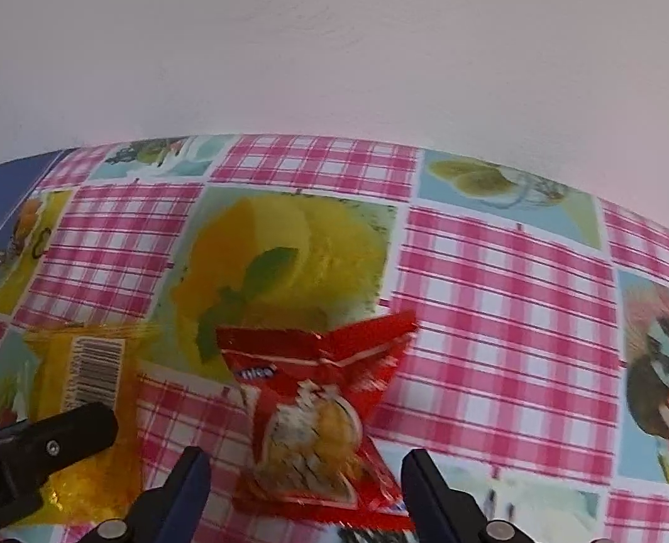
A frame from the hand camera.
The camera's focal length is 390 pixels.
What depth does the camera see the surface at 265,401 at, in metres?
about 0.111 metres
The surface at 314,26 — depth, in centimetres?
about 19.5 centimetres
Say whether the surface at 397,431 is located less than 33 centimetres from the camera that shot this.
yes
